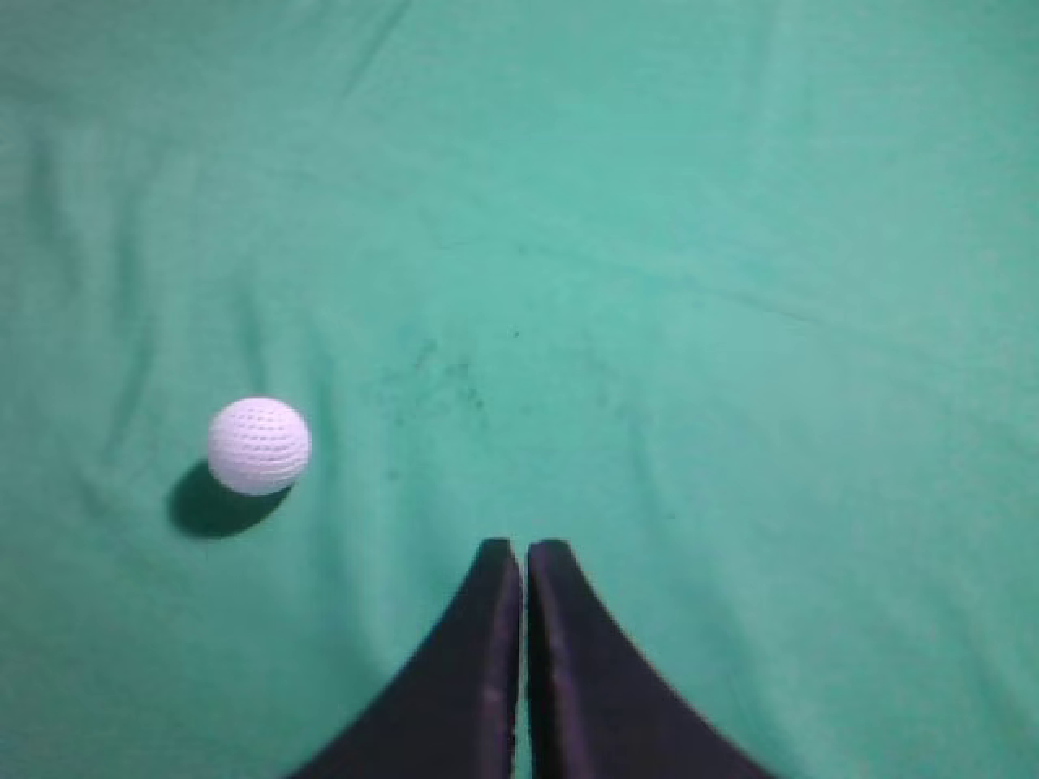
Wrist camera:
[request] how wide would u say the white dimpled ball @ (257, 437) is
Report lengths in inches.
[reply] 1.5
